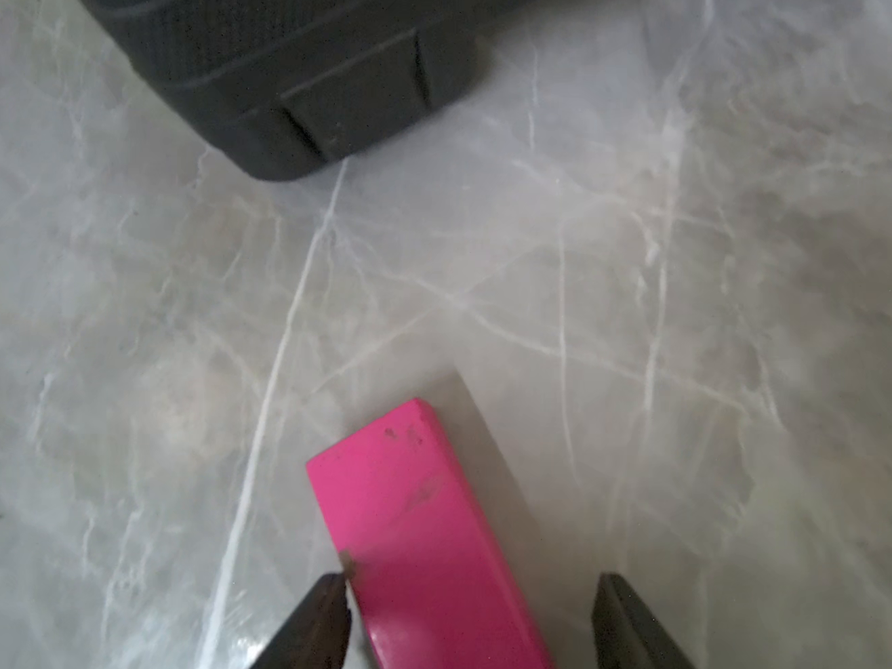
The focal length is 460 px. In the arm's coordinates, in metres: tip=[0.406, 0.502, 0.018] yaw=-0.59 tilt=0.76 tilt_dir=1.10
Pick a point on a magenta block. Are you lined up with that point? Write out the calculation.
Magenta block: at (433, 569)
Going straight down, the gripper lands at: (473, 601)
Gap right in the image: about -0.008 m
Gap up in the image: about 0.007 m
Image right, in the arm's axes = (cos(yaw), sin(yaw)) = (cos(-0.59), sin(-0.59)) = (0.831, -0.556)
Image up, in the arm's axes = (-sin(yaw), cos(yaw)) = (0.556, 0.831)
Move = gap right * image right + gap up * image up = -0.008 * (0.831, -0.556) + 0.007 * (0.556, 0.831) = (-0.003, 0.010) m
New position = tip + move = (0.406, 0.502) + (-0.003, 0.010) = (0.403, 0.512) m
Length of the move = sqrt((-0.003)^2 + 0.010^2) = 0.010 m
Lined up (within 0.02 m)? 0.010 < 0.02, so yes
